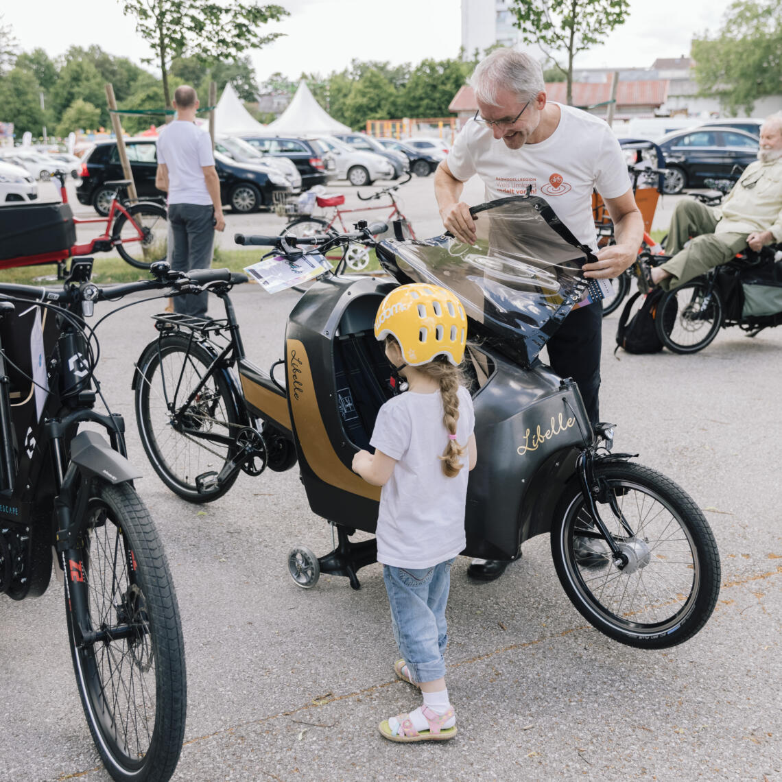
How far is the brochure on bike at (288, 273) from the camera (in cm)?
322.9
